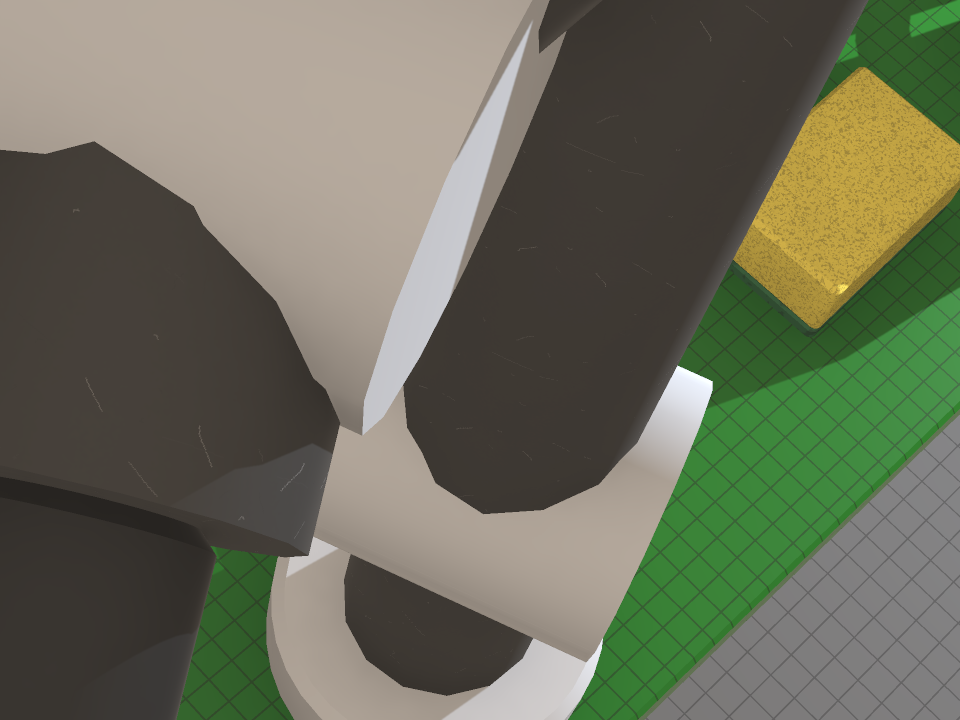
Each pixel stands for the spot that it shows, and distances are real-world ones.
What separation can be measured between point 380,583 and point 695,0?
29.0 cm

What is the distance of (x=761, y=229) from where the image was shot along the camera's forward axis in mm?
734

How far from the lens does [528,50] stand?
0.28 m

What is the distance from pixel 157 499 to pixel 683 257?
0.18 meters

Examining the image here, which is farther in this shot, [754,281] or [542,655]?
[754,281]

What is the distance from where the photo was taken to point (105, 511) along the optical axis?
0.859 ft

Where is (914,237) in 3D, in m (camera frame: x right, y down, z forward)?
(0.173, -0.049, 0.781)

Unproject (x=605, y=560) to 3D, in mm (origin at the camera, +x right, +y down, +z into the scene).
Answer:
(32, 52, 503)

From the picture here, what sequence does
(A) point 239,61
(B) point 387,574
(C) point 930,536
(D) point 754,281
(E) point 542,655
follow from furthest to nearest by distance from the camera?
(C) point 930,536, (D) point 754,281, (E) point 542,655, (B) point 387,574, (A) point 239,61

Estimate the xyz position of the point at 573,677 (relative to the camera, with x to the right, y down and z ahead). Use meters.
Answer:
(0.031, 0.104, 0.640)

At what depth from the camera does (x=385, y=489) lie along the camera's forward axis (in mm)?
509

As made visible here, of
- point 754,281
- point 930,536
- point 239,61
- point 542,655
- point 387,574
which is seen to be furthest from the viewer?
point 930,536

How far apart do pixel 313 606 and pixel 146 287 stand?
0.39 meters

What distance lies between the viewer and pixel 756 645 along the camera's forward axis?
135.2 centimetres

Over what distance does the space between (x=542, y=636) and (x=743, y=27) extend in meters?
0.24

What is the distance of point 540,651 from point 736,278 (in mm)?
194

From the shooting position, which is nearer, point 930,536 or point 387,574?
point 387,574

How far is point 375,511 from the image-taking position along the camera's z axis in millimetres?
513

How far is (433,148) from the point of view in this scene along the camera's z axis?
248 mm

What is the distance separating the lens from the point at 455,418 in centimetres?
47.6

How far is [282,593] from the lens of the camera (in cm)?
63.8

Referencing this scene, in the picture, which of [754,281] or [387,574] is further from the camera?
[754,281]

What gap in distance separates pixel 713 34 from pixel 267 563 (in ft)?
1.25
